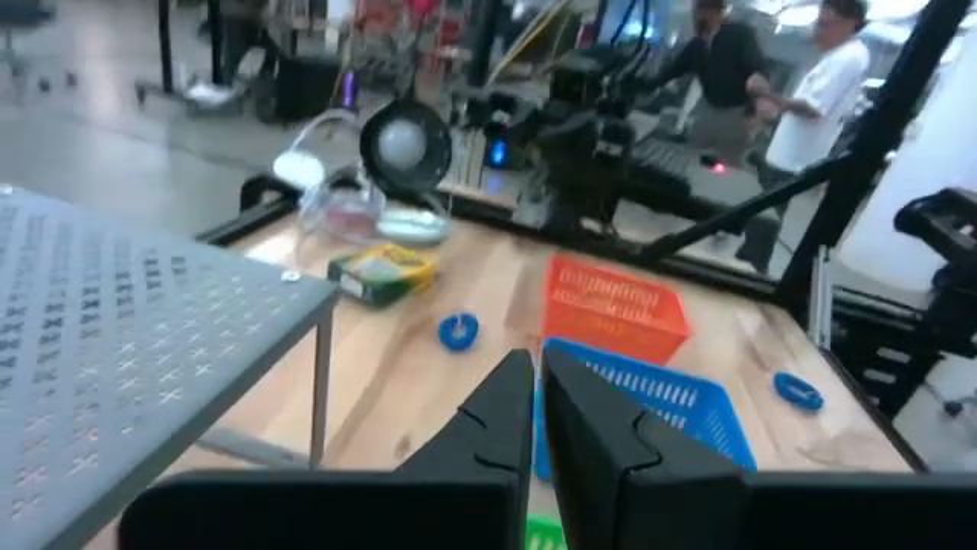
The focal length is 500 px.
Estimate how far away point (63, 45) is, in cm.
387.4
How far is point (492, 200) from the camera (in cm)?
83.1
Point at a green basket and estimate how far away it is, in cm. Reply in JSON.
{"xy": [541, 527], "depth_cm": 25.6}
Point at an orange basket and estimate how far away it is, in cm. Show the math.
Position in the image: (638, 326)
Edge pixels: (546, 296), (687, 326)
Span in pixels = sqrt((687 - 546)**2 + (326 - 296)**2) = 144 px
Actual span ~ 14.9 cm
Depth = focal length * actual span / span in pixels = 500 * 14.9 / 144 = 51.7 cm
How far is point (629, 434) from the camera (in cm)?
6.7
